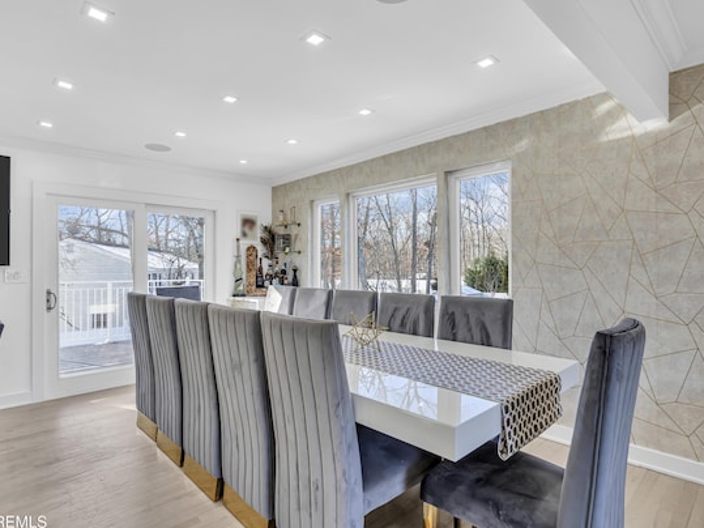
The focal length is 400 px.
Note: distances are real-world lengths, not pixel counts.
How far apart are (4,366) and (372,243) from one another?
3640 millimetres

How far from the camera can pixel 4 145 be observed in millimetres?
3508

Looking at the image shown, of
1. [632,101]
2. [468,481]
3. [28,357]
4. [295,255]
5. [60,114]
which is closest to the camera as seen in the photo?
[468,481]

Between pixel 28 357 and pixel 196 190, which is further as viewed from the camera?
pixel 196 190

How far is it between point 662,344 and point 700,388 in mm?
289

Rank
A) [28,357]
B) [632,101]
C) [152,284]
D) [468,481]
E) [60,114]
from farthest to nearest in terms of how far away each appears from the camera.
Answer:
[152,284], [28,357], [60,114], [632,101], [468,481]

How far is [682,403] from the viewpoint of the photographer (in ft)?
8.14

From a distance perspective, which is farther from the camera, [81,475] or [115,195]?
[115,195]

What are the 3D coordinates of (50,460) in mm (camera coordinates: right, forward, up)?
(-1940, 2496, -1261)

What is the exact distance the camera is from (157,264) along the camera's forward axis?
4.50 meters

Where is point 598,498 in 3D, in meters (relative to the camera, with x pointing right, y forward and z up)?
(0.69, 1.16, -0.66)

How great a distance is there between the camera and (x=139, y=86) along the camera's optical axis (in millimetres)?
2614

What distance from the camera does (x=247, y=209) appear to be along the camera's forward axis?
528 centimetres

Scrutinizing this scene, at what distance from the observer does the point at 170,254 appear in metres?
4.62

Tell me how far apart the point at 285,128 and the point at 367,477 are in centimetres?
290

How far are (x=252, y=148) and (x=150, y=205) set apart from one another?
1406 millimetres

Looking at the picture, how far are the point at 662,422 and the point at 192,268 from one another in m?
4.55

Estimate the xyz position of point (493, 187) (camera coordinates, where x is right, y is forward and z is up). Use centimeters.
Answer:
(117, 343, 64)

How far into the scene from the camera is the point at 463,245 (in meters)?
3.62

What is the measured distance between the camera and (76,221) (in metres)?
3.96

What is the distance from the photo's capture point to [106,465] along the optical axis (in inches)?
96.1

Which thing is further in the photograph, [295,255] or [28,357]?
[295,255]

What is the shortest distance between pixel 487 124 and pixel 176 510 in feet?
11.0
